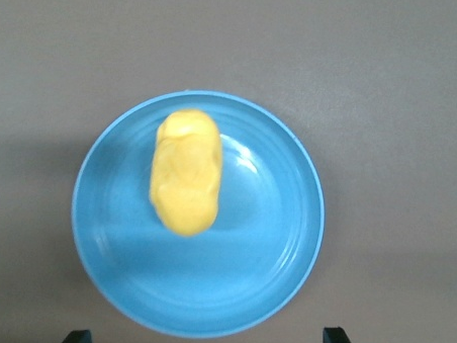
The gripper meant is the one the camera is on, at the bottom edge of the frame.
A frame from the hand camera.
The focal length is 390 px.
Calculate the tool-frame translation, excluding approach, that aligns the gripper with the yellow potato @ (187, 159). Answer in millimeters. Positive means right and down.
(-20, -71)
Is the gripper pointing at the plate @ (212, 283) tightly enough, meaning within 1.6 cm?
No
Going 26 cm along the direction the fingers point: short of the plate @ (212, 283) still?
No
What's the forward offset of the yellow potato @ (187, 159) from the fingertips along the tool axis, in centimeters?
11.2
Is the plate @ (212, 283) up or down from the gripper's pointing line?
down
